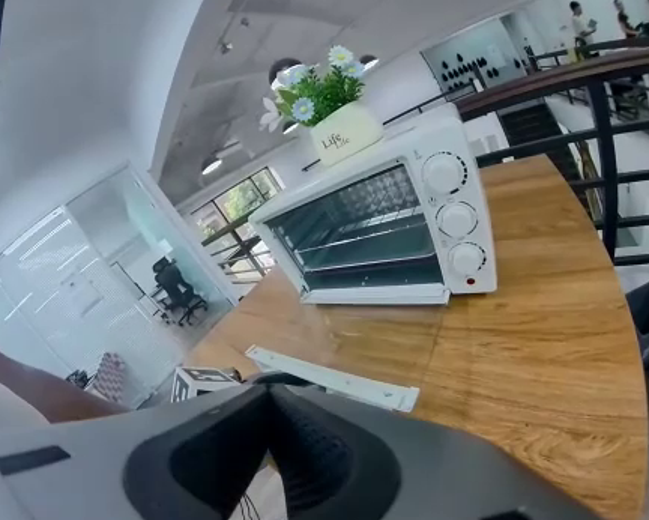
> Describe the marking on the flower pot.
The pot has dark lettering on it that includes the word "Life".
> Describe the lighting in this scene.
The indoor space is brightly lit, with ceiling lights on and daylight coming through the windows.
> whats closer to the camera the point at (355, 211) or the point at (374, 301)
the point at (355, 211)
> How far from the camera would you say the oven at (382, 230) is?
about 39.5 centimeters
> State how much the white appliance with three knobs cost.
The photo doesn't show what the appliance cost, so I can't tell.
